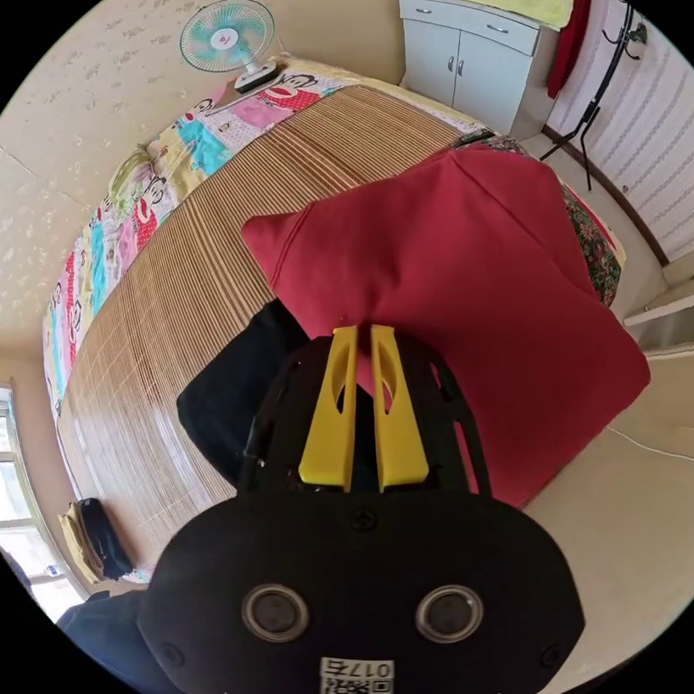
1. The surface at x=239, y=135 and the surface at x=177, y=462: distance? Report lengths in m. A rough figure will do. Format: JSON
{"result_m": 0.79}
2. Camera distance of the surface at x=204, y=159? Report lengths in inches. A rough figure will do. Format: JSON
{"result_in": 18}
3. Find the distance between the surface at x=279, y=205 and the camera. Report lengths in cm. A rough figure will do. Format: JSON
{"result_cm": 37}
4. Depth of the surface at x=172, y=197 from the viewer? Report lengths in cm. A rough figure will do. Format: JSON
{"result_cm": 46}
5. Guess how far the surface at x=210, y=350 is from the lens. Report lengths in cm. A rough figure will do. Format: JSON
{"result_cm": 37}
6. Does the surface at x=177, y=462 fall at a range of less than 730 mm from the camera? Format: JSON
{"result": true}
